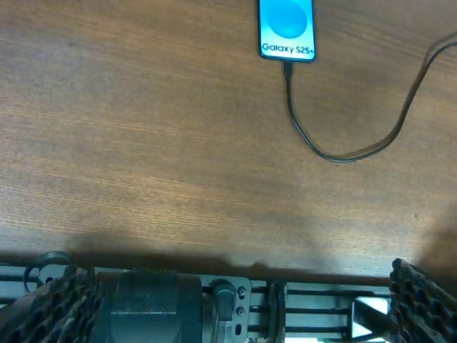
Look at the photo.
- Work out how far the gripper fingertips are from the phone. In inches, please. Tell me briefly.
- Around 15.1 inches to the phone.
